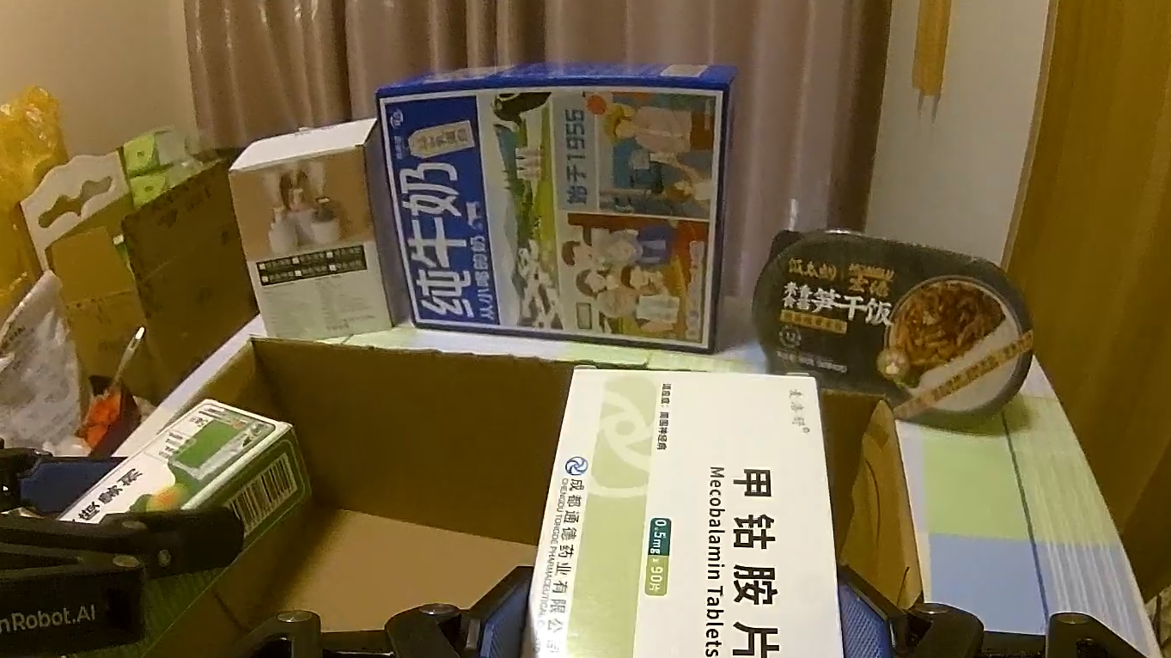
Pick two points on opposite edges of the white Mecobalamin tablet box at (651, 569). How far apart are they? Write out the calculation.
Actual size: about 6.0 cm
Opposite edges: (536, 567), (835, 574)
Size in the image = sqrt((835 - 536)^2 + (574 - 567)^2) = 299 px
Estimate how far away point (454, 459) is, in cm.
31.4
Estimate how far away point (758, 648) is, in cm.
11.3
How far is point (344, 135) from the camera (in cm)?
45.5
